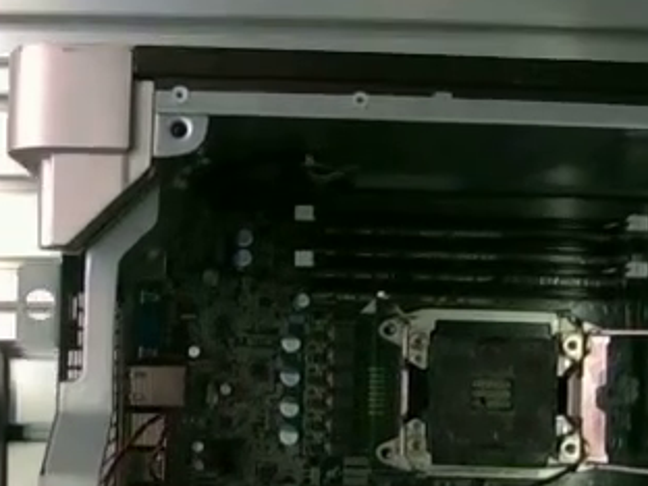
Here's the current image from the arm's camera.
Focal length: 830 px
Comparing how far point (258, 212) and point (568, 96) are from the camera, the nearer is point (568, 96).
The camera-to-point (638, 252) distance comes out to 37.5 cm.
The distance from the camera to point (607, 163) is 30.4 cm.
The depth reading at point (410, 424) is 36.9 cm.
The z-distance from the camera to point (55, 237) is 22.6 cm.
